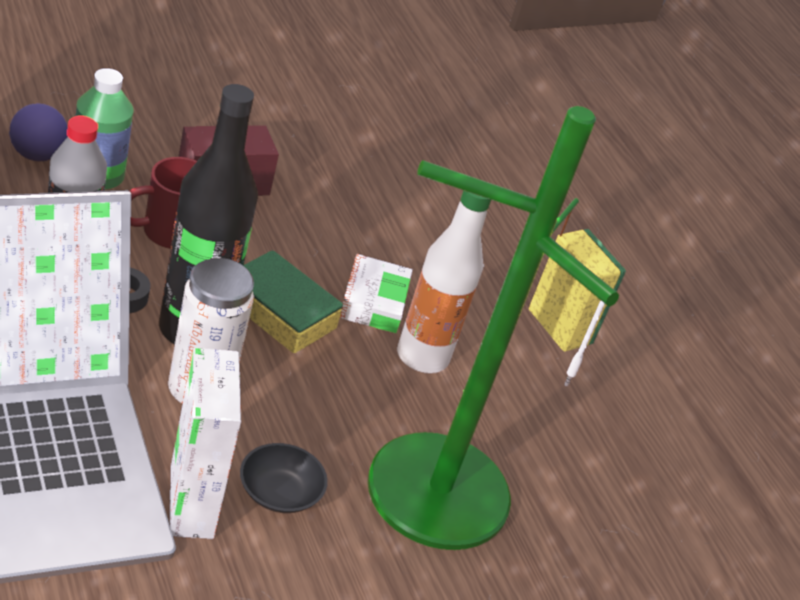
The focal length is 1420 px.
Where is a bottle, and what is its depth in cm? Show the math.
Pixel: (212, 205)
Edge pixels: (177, 209), (252, 222)
Apparent size = sqrt((252 - 177)^2 + (222 - 209)^2) = 76 px
Physical size ≈ 7.4 cm
Distance from the camera = focal length * physical size / apparent size = 1420 * 7.4 / 76 = 138.3 cm
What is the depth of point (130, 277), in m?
1.532
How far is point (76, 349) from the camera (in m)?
1.387
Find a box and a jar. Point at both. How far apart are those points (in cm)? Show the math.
Box: pixel (376, 293), depth ≈ 158.7 cm
Jar: pixel (211, 315), depth ≈ 134.3 cm
Difference across the image ≈ 15.3 cm
Depth difference = 158.7 - 134.3 = 24.4 cm
Total distance = sqrt(difference across the image^2 + depth difference^2) = sqrt(15.3^2 + 24.4^2) = 28.8 cm
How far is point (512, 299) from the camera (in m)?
1.239
